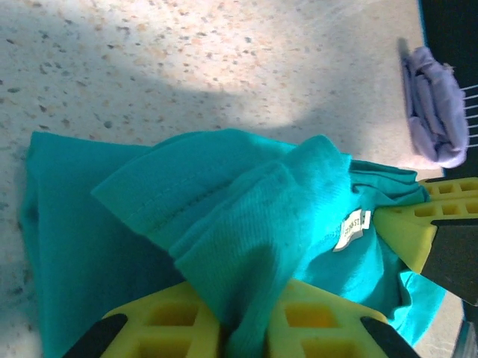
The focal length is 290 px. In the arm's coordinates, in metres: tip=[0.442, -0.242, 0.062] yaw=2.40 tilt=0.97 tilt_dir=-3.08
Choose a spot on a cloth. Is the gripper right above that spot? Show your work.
Cloth: pixel (434, 95)
Spot straight below the gripper: (161, 268)
Gap right in the picture ≈ 0.377 m
Gap up in the picture ≈ 0.196 m
Picture right, in the arm's axes = (cos(yaw), sin(yaw)) = (cos(2.40), sin(2.40)) = (-0.737, 0.675)
Picture up, in the arm's axes = (-sin(yaw), cos(yaw)) = (-0.675, -0.737)
Move = gap right × picture right + gap up × picture up = 0.377 × (-0.737, 0.675) + 0.196 × (-0.675, -0.737) = (-0.410, 0.110) m
Target = tip + move = (0.442, -0.242) + (-0.410, 0.110) = (0.032, -0.132) m
Distance to move = √((-0.410)² + 0.110²) = 0.424 m
Lined up (within 0.02 m)? 0.424 ≥ 0.02, so no
